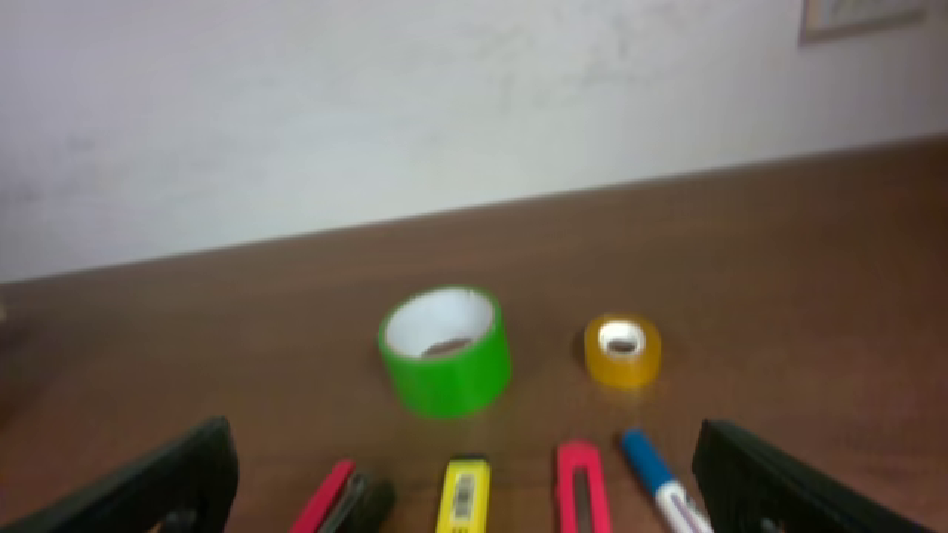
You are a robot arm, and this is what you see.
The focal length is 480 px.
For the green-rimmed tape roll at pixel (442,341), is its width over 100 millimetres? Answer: no
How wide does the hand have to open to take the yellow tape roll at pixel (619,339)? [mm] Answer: 49 millimetres
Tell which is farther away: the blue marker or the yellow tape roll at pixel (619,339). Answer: the yellow tape roll
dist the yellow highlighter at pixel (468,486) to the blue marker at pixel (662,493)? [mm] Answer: 101 millimetres
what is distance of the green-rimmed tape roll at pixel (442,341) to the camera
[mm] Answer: 397 millimetres
